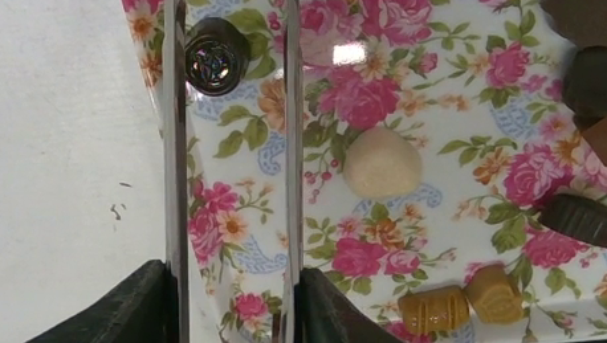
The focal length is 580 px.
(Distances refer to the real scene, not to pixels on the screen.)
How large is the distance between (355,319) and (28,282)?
23.9 cm

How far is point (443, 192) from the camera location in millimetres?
265

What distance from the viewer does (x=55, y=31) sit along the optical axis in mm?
229

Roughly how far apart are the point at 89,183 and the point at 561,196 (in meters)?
0.210

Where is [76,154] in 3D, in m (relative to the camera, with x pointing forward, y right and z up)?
(0.253, -0.103, 0.008)

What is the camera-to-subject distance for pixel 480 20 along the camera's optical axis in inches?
9.09

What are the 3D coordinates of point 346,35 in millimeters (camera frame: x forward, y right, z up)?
(231, 16, 53)

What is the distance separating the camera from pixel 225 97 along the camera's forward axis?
0.241 m

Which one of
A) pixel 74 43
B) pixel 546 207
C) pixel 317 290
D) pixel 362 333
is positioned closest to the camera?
pixel 362 333

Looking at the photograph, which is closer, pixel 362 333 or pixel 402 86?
pixel 362 333

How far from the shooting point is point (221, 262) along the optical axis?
0.274 meters

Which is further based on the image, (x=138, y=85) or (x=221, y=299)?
(x=221, y=299)

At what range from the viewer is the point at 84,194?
0.860 feet

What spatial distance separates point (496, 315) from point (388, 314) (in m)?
0.051

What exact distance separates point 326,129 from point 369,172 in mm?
26

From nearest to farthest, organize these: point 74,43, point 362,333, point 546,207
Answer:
point 362,333, point 74,43, point 546,207

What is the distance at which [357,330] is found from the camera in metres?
0.097

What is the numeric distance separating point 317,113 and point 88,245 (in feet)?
0.431

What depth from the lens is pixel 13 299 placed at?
288mm

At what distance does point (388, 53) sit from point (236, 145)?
0.074m

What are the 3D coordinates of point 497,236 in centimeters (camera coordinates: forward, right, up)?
(27.6, 9.1, -3.1)

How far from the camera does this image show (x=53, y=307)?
29.1 cm

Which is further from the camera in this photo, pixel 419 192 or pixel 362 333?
pixel 419 192
